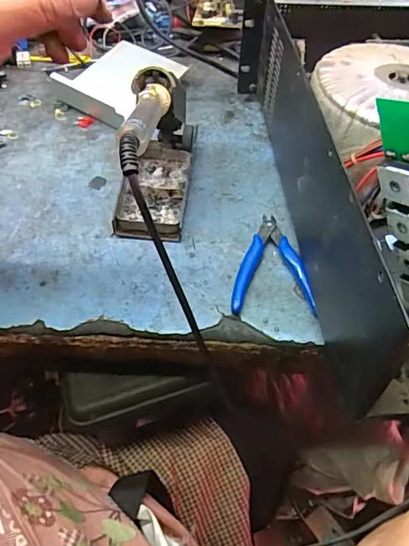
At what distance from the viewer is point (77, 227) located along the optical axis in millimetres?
487

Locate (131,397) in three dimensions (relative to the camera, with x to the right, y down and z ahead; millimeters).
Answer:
(-74, 126, 488)

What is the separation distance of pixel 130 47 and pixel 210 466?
60.8 cm

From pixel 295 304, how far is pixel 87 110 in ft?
1.280

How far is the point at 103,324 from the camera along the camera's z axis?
0.410 metres

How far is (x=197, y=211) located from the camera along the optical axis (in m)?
0.509

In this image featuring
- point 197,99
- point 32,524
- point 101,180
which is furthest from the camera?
point 197,99

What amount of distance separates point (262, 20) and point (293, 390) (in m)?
0.652

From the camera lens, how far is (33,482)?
0.350m

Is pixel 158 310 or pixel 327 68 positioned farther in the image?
pixel 327 68

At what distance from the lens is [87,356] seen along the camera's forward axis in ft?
1.554

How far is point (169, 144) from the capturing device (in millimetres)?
542

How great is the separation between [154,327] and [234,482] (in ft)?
0.955

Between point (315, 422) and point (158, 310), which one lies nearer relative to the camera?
point (158, 310)

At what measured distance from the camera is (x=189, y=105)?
650mm

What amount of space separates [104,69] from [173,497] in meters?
0.605

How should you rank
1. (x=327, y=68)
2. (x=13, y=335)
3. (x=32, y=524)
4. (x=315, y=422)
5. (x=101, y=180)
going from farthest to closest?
(x=315, y=422)
(x=101, y=180)
(x=327, y=68)
(x=13, y=335)
(x=32, y=524)

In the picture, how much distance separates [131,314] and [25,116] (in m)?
0.361

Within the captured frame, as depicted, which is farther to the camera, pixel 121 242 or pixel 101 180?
pixel 101 180

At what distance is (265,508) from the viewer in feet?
2.175

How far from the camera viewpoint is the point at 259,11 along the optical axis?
558 mm

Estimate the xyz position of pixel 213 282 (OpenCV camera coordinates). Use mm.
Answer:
(9, 8, 444)

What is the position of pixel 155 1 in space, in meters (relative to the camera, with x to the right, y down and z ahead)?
(-0.077, -0.435, 0.728)
